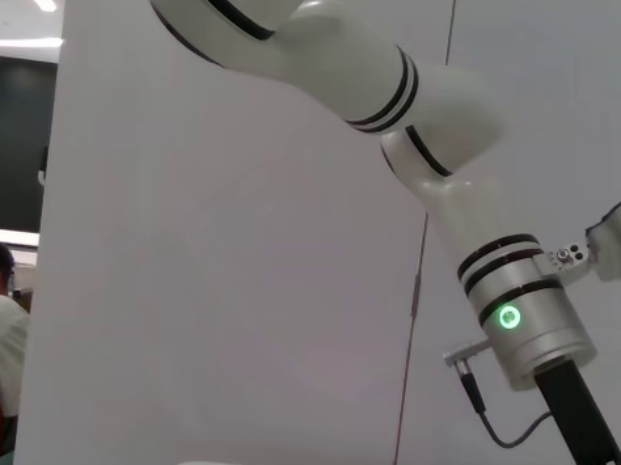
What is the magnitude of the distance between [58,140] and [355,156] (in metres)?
0.283

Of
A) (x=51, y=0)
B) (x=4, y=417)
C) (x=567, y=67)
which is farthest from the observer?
(x=51, y=0)

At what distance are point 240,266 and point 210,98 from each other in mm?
162

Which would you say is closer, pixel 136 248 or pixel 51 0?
pixel 136 248

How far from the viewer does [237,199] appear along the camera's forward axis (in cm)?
76.2

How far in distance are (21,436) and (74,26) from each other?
396mm

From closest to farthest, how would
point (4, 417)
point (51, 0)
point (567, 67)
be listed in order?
point (567, 67) → point (4, 417) → point (51, 0)

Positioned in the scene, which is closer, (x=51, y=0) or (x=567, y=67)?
(x=567, y=67)

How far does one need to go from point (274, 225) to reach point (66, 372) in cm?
24.4

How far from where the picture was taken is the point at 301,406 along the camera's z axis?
2.537 feet

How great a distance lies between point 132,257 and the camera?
30.38 inches

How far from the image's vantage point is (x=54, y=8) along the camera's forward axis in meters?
4.449

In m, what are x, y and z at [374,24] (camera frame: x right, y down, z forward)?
(0.060, -0.196, 0.740)

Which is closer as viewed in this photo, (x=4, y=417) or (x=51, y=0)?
(x=4, y=417)

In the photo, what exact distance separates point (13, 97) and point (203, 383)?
474.8cm

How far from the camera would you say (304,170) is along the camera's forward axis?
0.755 metres

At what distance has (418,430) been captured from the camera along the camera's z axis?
0.770 meters

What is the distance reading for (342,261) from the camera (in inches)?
29.94

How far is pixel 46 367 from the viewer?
0.785 m

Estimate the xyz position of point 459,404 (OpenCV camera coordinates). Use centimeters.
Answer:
(14.4, 16.6, 76.6)

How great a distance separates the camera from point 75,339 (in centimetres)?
78.1

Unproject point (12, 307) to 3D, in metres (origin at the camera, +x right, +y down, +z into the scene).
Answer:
(-0.638, 0.159, 1.761)

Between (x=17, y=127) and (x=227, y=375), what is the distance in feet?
15.513
